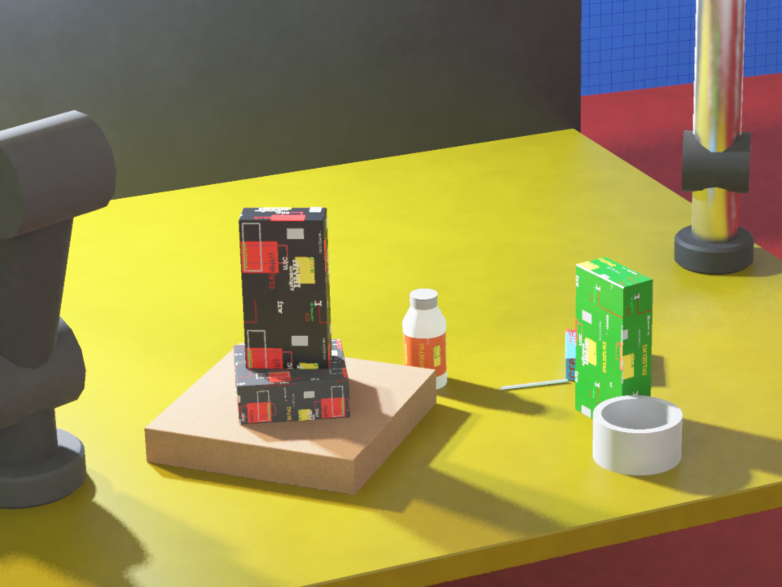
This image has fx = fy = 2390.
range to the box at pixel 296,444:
2.44 m
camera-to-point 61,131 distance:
2.26 m
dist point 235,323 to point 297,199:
0.43 m
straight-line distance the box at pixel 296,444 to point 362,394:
0.14 m
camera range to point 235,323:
2.84 m
